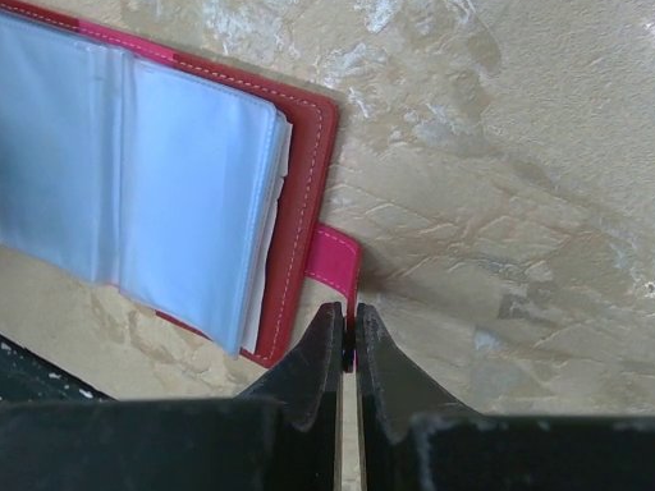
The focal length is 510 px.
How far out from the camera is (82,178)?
7.59 inches

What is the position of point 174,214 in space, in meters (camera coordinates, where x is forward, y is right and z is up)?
(0.180, -0.053, 0.011)

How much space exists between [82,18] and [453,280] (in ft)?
0.515

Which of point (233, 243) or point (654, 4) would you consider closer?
point (654, 4)

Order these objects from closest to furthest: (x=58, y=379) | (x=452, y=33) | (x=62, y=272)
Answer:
(x=452, y=33) → (x=62, y=272) → (x=58, y=379)

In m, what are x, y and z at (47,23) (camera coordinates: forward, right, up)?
(0.183, -0.099, 0.078)

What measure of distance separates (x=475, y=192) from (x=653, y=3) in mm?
63

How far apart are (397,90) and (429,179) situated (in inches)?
1.10

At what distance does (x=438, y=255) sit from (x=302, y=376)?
0.083 metres

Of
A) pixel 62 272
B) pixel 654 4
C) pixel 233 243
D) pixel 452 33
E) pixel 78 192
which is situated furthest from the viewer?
pixel 62 272

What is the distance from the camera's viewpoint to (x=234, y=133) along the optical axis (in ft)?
0.519

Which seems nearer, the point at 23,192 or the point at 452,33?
the point at 452,33

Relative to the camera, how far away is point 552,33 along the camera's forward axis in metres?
0.126

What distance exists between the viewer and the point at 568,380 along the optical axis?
6.19 inches

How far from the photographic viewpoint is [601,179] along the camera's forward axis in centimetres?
13.3

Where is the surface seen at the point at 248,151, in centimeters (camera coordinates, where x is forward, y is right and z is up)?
(15.8, -2.4, 2.9)

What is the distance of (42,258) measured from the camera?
217 mm

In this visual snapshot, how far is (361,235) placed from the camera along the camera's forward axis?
16.8 centimetres

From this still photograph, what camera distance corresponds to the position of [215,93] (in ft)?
0.517

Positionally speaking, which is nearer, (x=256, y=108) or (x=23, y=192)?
(x=256, y=108)

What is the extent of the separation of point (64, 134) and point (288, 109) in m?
0.090

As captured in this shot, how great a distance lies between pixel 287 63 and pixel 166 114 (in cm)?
4.4

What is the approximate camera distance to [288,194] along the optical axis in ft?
0.536
